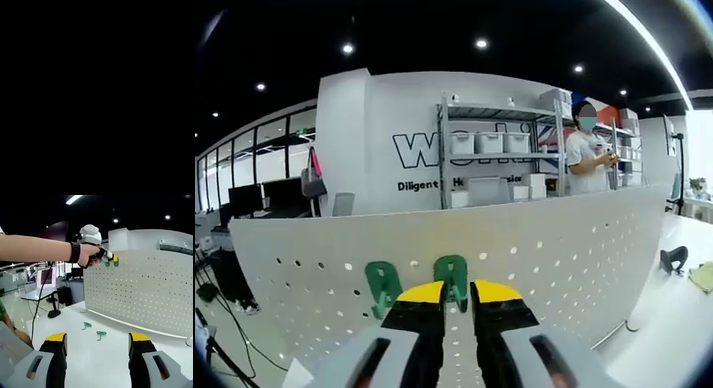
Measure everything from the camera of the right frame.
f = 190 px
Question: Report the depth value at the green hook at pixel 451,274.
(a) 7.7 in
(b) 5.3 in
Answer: (b)

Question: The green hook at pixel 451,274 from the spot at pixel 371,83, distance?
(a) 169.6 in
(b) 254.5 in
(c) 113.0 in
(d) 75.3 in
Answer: (c)

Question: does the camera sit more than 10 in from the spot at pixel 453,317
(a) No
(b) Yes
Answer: (a)

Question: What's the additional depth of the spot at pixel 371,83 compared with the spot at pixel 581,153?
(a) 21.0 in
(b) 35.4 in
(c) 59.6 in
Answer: (b)

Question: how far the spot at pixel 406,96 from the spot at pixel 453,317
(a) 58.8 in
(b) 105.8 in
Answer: (b)

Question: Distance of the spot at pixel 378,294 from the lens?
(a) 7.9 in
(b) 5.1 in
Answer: (b)

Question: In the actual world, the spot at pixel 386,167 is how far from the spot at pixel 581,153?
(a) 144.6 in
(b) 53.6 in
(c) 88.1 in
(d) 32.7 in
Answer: (c)

